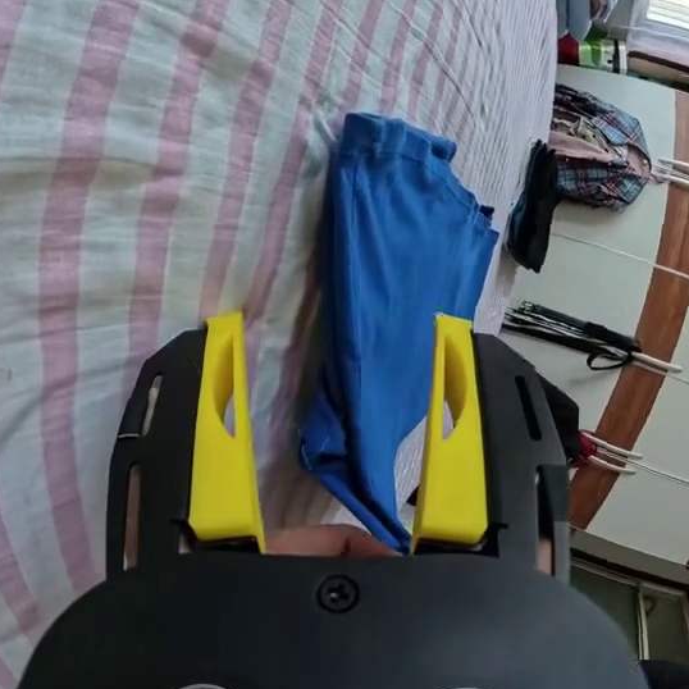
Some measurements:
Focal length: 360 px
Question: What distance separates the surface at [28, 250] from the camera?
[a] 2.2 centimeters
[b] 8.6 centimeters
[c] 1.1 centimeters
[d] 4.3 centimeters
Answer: b

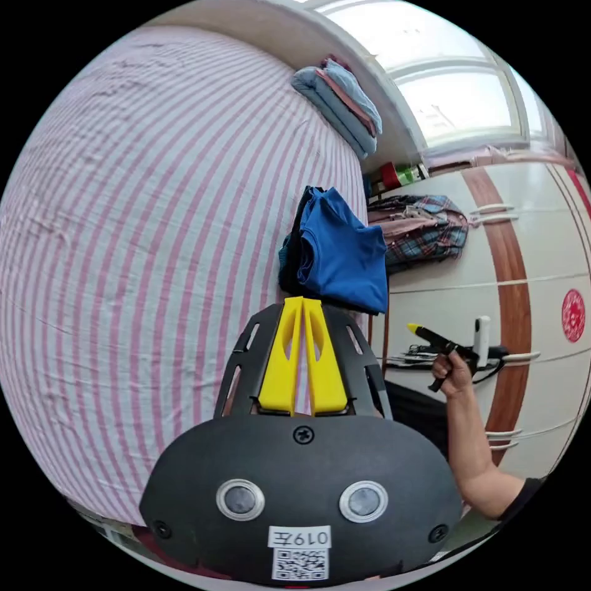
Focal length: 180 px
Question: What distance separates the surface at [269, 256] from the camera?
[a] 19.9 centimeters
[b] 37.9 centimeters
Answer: b

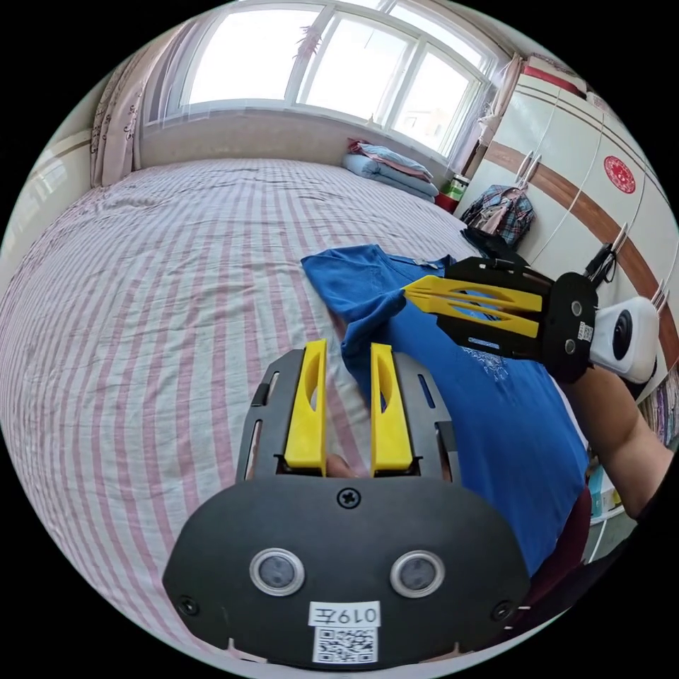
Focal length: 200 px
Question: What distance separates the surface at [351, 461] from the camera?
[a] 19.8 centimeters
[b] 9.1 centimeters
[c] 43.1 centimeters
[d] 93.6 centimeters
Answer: a

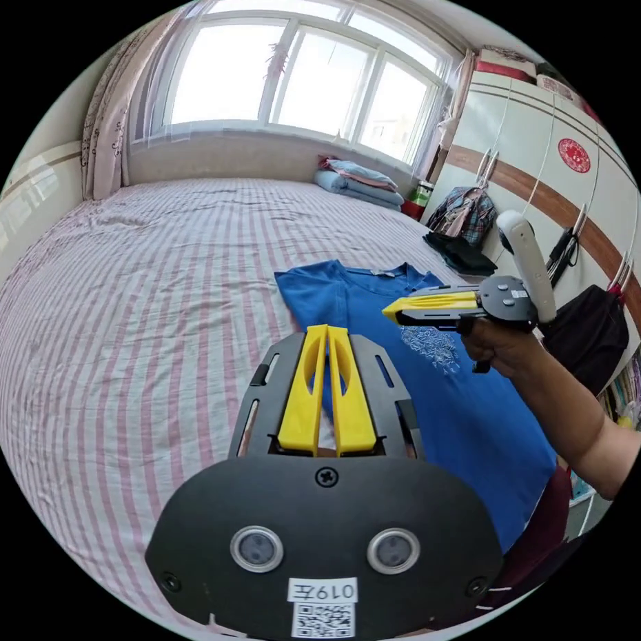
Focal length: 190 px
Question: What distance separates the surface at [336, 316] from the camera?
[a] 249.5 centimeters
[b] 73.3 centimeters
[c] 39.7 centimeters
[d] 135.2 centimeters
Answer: c

